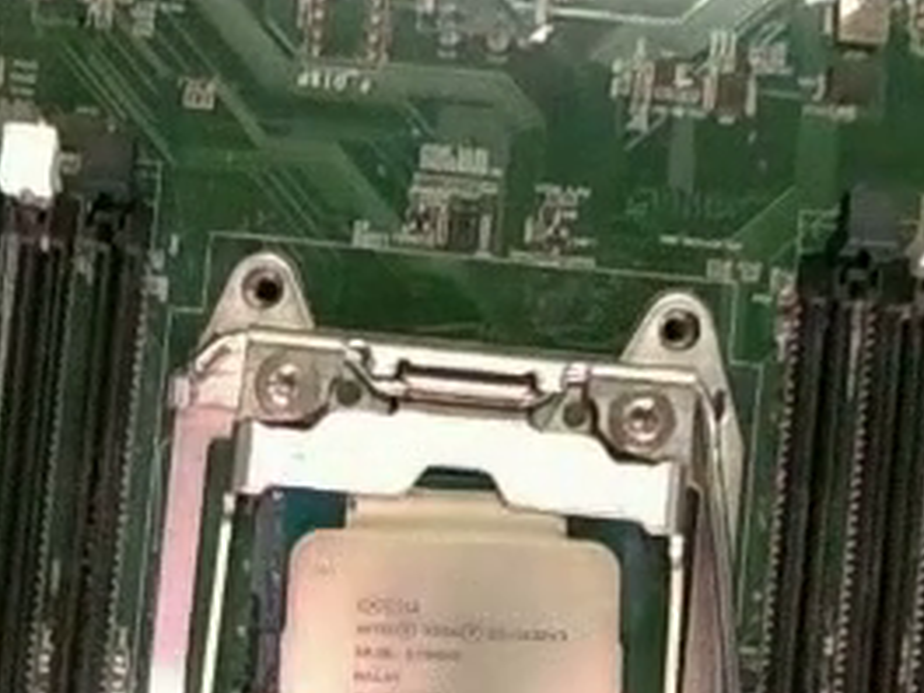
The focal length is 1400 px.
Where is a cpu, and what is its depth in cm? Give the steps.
Pixel: (449, 666)
Opposite edges: (281, 652), (620, 676)
Size in the image = sqrt((620 - 281)^2 + (676 - 652)^2) = 340 px
Real size: about 4.3 cm
Depth = focal length * real size / size in the image = 1400 * 4.3 / 340 = 17.7 cm
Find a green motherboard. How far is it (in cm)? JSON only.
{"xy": [407, 61], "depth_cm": 18.8}
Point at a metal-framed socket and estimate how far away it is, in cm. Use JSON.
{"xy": [442, 383], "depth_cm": 18.1}
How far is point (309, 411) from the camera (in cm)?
18.0
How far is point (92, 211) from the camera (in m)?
0.17
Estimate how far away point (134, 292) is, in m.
0.18
